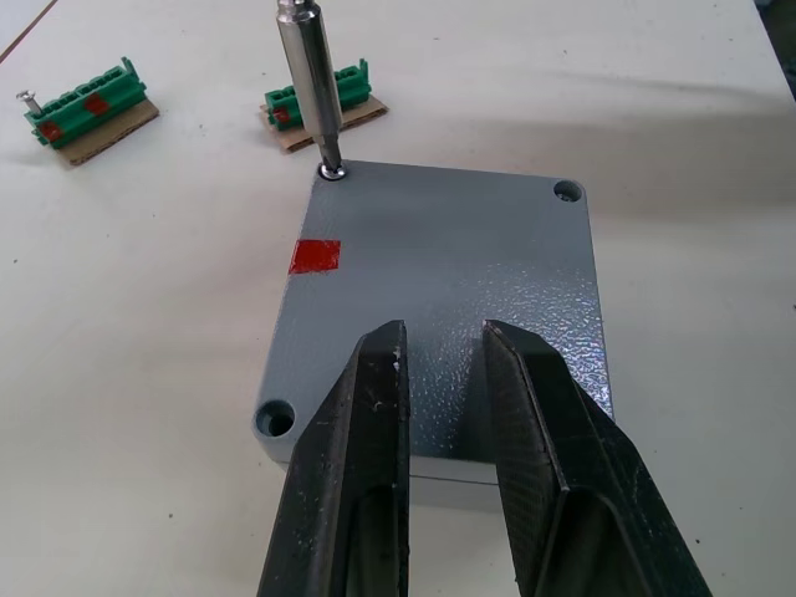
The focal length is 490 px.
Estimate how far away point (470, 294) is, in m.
0.111
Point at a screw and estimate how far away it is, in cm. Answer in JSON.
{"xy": [26, 96], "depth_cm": 19.7}
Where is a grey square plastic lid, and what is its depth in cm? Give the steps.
Location: (449, 249)
Endpoints: (281, 311), (599, 313)
Size in the image = √((599 − 281)² + (313 − 311)²) = 318 px
True size ≈ 7.0 cm
Depth = focal length × true size ÷ size in the image = 490 × 7.0 ÷ 318 = 10.8 cm
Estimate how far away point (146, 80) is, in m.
0.240
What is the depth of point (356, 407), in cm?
6.8
